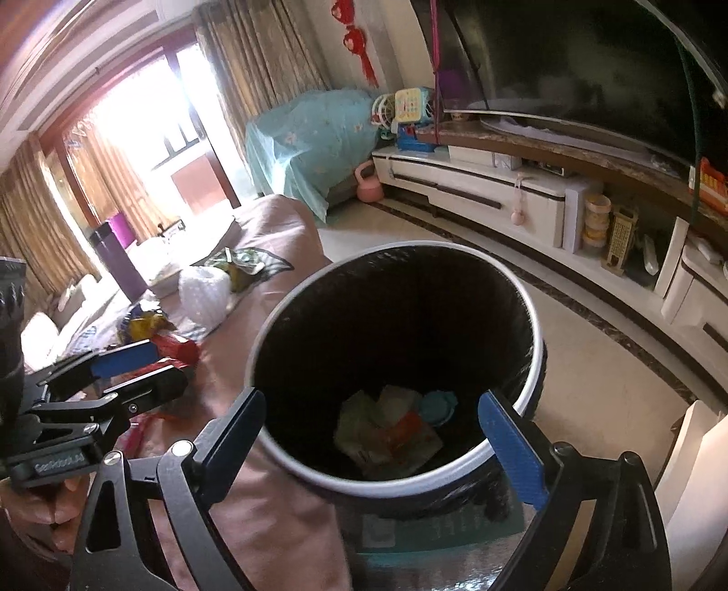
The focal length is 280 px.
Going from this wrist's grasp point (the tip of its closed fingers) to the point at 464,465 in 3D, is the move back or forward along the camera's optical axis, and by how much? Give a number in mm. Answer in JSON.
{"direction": "back", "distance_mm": 25}

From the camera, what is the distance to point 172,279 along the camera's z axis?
388 mm

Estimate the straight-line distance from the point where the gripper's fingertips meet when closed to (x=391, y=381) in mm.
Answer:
195

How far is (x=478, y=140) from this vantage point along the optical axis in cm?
79.1

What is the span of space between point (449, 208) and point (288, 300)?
1.090m

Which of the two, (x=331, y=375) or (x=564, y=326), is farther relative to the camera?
(x=564, y=326)

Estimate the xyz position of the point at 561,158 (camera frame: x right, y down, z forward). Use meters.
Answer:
(0.541, -0.434, 0.559)

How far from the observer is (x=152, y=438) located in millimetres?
189

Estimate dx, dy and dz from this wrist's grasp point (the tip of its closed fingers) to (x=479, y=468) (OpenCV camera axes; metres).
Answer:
(0.050, 0.036, -0.021)

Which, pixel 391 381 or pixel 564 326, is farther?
pixel 564 326

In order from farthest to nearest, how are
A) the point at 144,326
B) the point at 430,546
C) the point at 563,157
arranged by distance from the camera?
1. the point at 563,157
2. the point at 144,326
3. the point at 430,546

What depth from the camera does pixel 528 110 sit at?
0.692m

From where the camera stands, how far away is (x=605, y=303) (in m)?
0.658

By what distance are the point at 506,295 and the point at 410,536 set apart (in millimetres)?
287

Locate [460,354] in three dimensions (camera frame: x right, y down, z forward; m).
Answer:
(0.091, 0.042, 0.268)

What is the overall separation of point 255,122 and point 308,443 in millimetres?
2256

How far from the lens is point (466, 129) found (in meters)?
0.876

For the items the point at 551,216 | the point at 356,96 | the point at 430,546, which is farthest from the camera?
the point at 356,96

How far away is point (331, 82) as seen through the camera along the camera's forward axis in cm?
183.1

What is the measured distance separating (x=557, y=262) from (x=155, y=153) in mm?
4153

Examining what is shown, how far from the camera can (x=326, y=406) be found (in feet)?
0.832

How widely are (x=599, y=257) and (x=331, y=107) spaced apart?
1625 millimetres

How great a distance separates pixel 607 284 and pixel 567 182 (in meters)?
0.338

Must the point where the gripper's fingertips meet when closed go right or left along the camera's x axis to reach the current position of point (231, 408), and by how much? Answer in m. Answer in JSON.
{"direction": "left", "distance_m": 0.051}

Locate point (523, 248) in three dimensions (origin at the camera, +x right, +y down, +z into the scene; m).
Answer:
(0.566, -0.234, 0.902)

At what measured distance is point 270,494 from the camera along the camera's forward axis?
0.447ft

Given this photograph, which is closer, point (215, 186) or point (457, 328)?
point (457, 328)
